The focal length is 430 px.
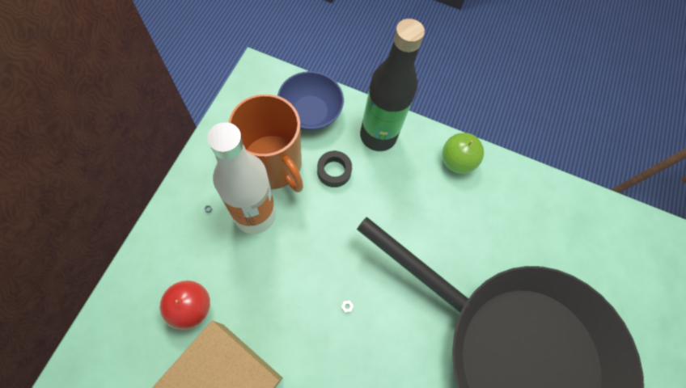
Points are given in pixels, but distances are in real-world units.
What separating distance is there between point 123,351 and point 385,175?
1.389 ft

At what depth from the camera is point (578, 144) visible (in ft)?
5.792

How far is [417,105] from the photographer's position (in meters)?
1.779

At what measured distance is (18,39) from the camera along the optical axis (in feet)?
1.879

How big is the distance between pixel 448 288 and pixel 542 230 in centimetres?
19.7

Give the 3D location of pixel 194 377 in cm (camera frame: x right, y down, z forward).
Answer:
(-16.3, 20.1, 46.7)

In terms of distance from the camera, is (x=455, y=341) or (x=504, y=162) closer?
(x=455, y=341)

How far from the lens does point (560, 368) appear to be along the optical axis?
560 mm

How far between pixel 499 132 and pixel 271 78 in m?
1.313

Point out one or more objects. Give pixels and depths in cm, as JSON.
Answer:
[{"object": "bottle", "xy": [392, 89], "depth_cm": 51.6}, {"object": "bowl", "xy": [313, 99], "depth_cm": 68.0}]

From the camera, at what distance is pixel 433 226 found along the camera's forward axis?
62.2 centimetres

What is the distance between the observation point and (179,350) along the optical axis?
54.0 centimetres

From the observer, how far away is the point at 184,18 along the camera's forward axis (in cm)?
185.3

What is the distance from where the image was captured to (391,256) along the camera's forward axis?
54.3cm

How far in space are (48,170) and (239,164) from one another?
489 millimetres

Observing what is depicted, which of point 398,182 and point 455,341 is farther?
point 398,182

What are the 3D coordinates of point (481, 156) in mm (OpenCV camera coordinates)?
(201, -54, 616)

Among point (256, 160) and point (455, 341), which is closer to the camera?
point (256, 160)
